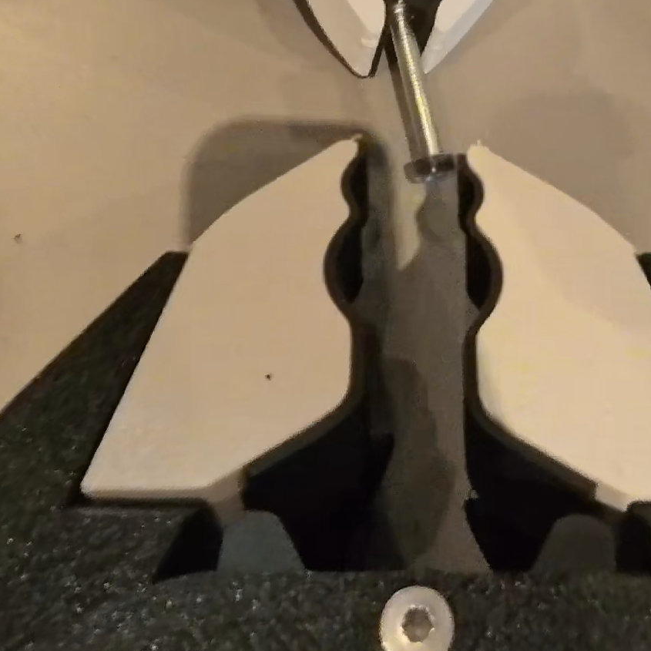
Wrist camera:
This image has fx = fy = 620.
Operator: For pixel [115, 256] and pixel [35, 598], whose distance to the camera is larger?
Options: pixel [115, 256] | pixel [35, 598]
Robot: pixel [115, 256]
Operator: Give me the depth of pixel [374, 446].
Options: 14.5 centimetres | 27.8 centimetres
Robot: 14.5 centimetres
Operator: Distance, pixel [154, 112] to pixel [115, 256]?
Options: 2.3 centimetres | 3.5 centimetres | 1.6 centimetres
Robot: 3.5 centimetres
